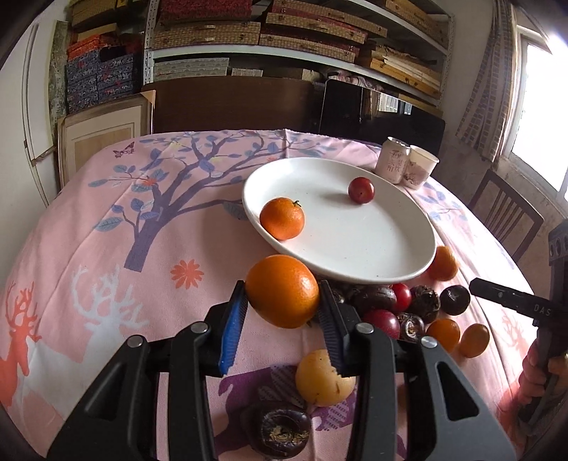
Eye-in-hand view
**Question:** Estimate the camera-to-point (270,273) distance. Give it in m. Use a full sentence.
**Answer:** Looking through the camera, point (270,273) is about 0.104 m away.

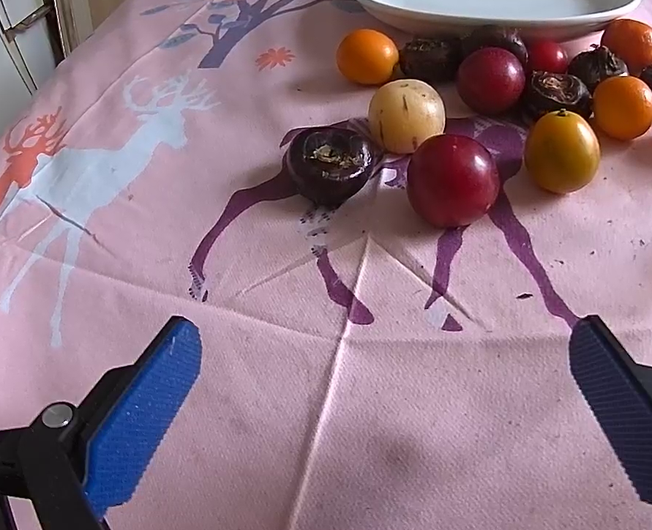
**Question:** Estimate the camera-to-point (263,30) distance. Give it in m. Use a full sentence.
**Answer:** Looking through the camera, point (263,30) is about 0.365 m away.

